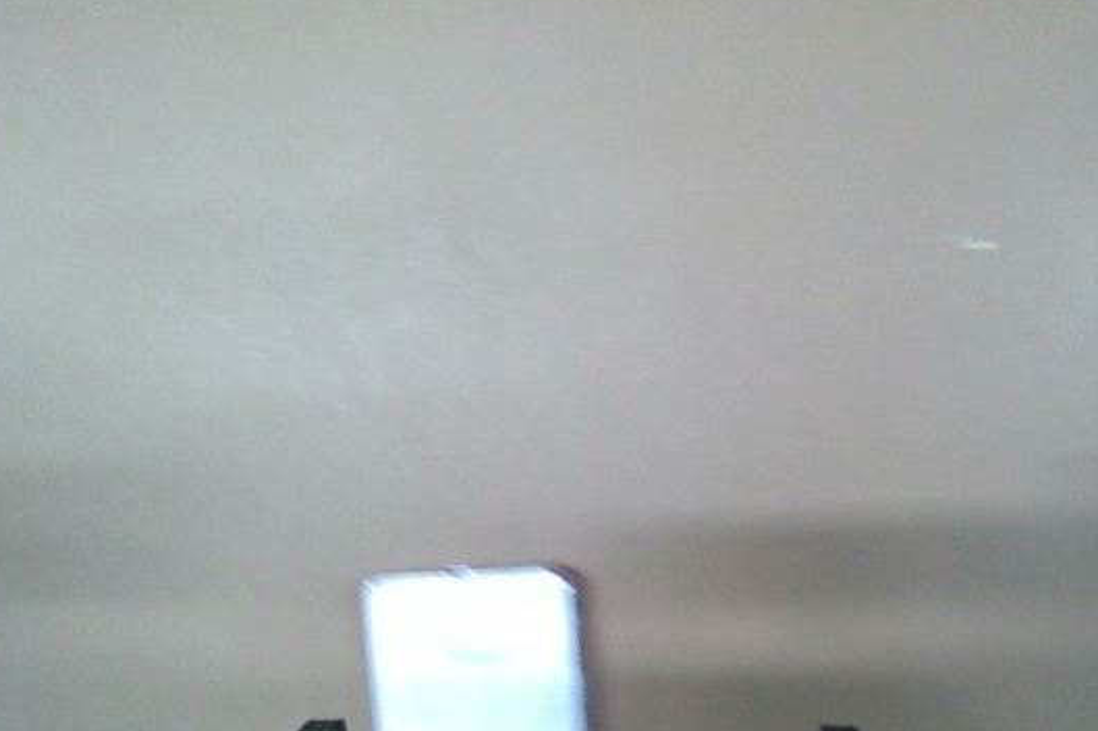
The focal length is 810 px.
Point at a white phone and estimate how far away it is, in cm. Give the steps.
Pixel: (478, 684)
Edges: (372, 699), (583, 680)
Apparent span = √((583 - 372)² + (699 - 680)²) = 212 px
Physical span ≈ 8.0 cm
Depth = focal length · physical span / apparent span = 810 · 8.0 / 212 = 30.6 cm
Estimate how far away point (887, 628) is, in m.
0.296
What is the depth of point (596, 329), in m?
0.294
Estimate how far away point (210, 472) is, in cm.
30.0
